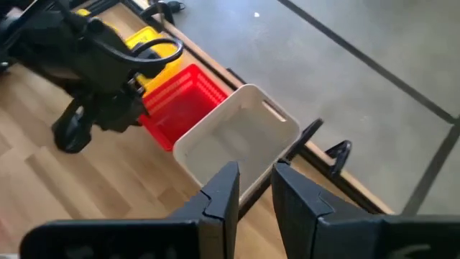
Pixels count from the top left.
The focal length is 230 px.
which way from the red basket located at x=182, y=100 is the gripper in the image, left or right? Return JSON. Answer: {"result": "right"}
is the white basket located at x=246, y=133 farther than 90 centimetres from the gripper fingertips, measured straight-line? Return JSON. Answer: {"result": false}
